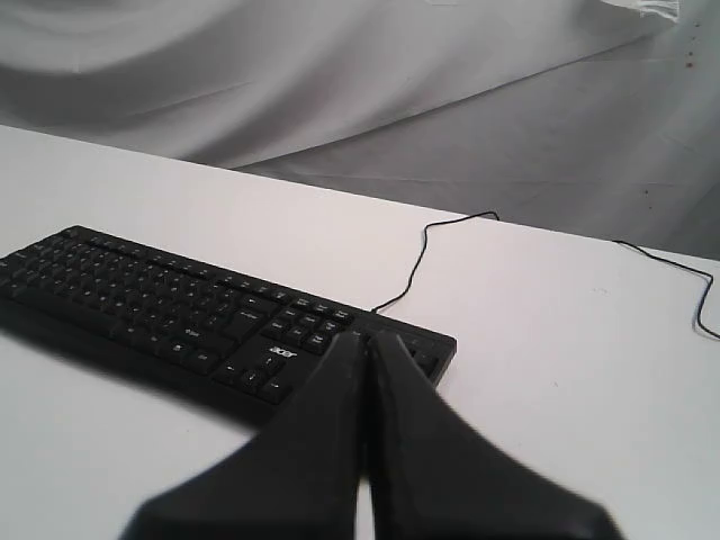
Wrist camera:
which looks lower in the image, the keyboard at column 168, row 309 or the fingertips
the fingertips
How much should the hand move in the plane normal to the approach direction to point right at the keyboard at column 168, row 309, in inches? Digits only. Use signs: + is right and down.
[-6.2, 5.4]
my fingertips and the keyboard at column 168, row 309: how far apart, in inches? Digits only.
14.9
